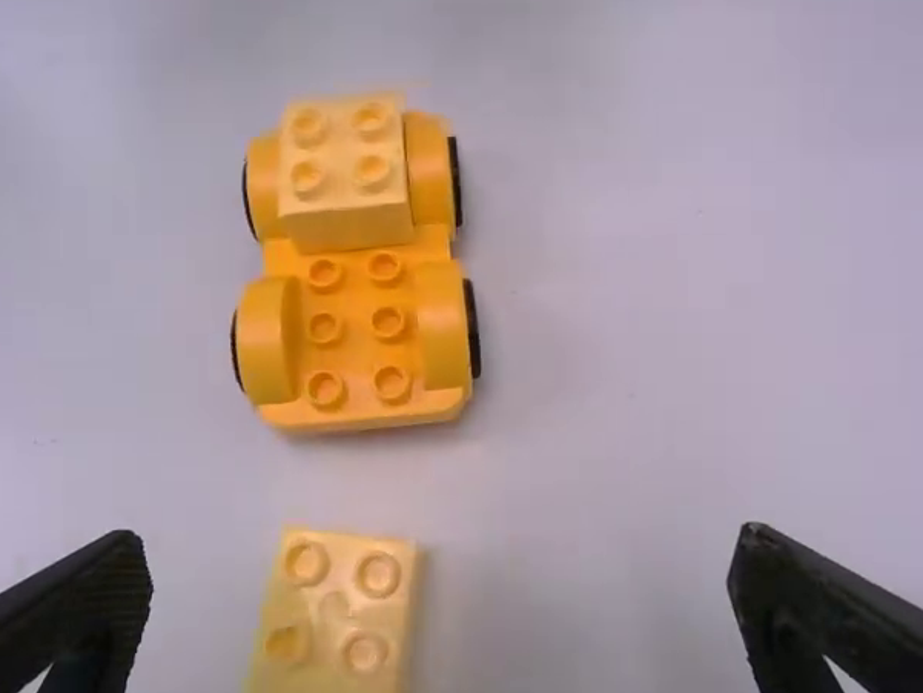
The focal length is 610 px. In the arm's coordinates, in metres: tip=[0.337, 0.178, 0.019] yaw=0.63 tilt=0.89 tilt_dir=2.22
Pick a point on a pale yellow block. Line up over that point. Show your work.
Pale yellow block: at (344, 171)
Spot straight below the gripper: (446, 582)
Gap right in the image ≈ -0.022 m
Gap up in the image ≈ 0.092 m
Image right, in the arm's axes = (cos(yaw), sin(yaw)) = (cos(0.63), sin(0.63)) = (0.808, 0.589)
Image up, in the arm's axes = (-sin(yaw), cos(yaw)) = (-0.589, 0.808)
Move = gap right × image right + gap up × image up = -0.022 × (0.808, 0.589) + 0.092 × (-0.589, 0.808) = (-0.072, 0.061) m
Target = tip + move = (0.337, 0.178) + (-0.072, 0.061) = (0.265, 0.239) m
Length of the move = √((-0.072)² + 0.061²) = 0.094 m
Lined up already (within 0.02 m)? 0.094 ≥ 0.02, so no
